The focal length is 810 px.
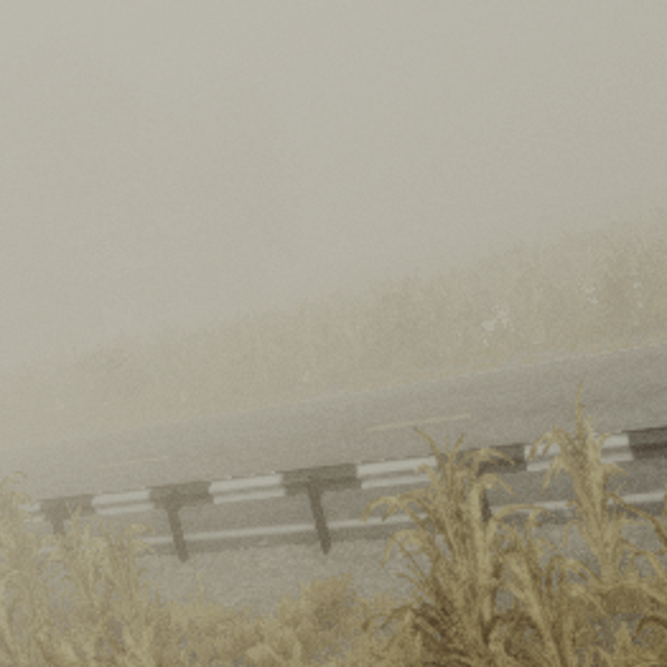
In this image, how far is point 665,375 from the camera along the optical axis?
12.6 m

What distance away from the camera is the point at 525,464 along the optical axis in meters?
8.96

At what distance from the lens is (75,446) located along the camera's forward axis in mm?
19264

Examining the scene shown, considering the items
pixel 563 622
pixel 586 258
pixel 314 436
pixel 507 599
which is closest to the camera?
pixel 563 622

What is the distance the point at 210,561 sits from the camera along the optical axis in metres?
10.4

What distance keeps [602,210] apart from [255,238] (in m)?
25.3

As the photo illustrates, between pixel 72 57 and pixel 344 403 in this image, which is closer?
pixel 344 403

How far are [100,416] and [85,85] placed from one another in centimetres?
3004

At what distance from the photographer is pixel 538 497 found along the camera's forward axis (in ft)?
30.9

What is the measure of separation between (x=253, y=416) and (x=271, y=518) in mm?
6825

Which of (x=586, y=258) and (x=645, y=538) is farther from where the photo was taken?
(x=586, y=258)

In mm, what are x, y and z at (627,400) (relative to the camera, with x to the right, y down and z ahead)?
(4132, 904, 11812)

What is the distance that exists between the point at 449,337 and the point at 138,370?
10464mm

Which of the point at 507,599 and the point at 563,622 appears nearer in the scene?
the point at 563,622

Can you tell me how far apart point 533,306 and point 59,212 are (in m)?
32.5

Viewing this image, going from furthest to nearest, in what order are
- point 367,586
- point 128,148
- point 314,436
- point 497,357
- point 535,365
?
point 128,148, point 497,357, point 535,365, point 314,436, point 367,586

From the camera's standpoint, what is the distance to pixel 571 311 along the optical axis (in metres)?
20.3

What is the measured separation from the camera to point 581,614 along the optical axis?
6.52 meters
